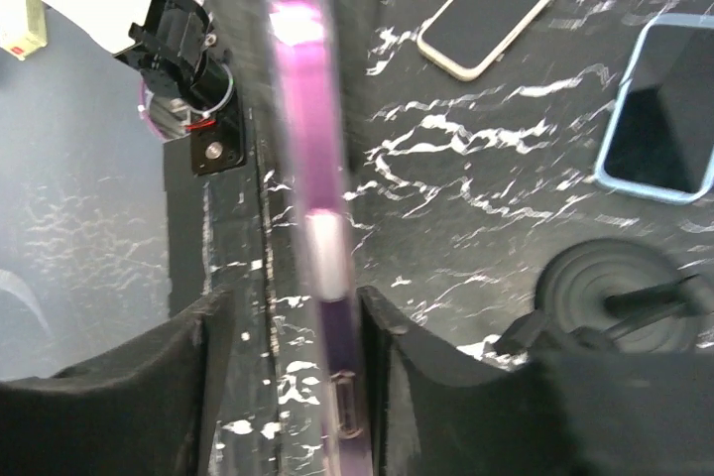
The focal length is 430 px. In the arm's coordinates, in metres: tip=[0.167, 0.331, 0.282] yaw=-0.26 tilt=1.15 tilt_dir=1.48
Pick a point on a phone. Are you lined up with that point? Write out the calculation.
Phone: pixel (657, 163)
Where the gripper would land, going straight down: (408, 327)
Gap right in the picture ~ 0.208 m
Gap up in the picture ~ 0.123 m
Picture right, in the arm's axes = (cos(yaw), sin(yaw)) = (cos(-0.26), sin(-0.26)) = (0.966, -0.257)
Picture up, in the arm's axes = (-sin(yaw), cos(yaw)) = (0.257, 0.966)
Move = gap right * picture right + gap up * picture up = 0.208 * (0.966, -0.257) + 0.123 * (0.257, 0.966) = (0.233, 0.065) m
Goal = tip + move = (0.167, 0.331) + (0.233, 0.065) = (0.400, 0.396) m
Length of the move = sqrt(0.233**2 + 0.065**2) = 0.242 m
Lined up (within 0.02 m)? 0.242 >= 0.02, so no
